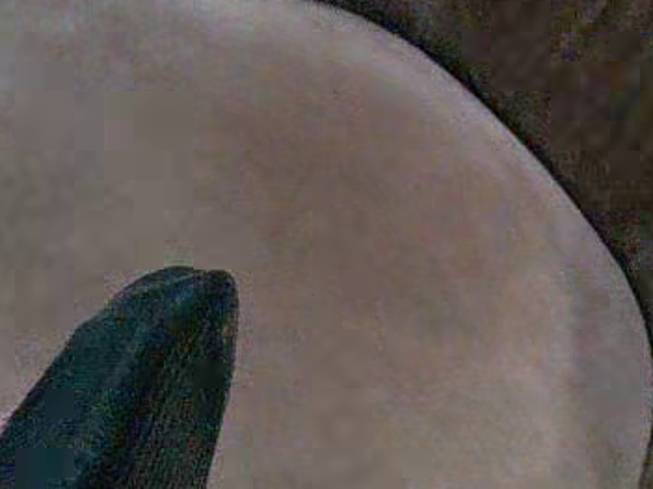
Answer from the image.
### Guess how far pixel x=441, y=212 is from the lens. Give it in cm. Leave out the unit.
55.7

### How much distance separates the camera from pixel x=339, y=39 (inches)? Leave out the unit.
26.5

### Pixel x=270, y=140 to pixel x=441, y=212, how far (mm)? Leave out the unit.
136

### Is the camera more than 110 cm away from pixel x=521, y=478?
Nope.

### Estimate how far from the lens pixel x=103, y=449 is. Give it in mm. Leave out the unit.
64

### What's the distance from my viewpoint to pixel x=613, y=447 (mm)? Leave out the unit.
493

